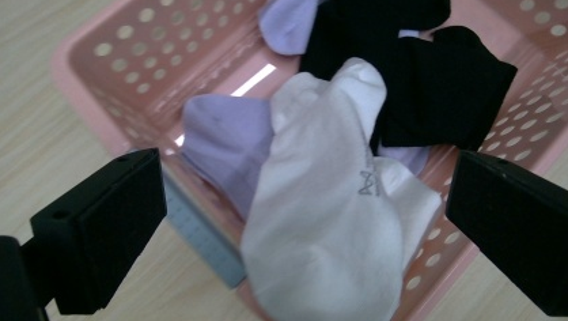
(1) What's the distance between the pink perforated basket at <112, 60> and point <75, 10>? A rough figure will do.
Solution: I'd say 0.12 m.
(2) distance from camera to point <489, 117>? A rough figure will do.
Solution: Roughly 0.20 m from the viewpoint.
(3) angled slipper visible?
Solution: No
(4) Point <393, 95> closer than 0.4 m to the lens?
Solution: Yes
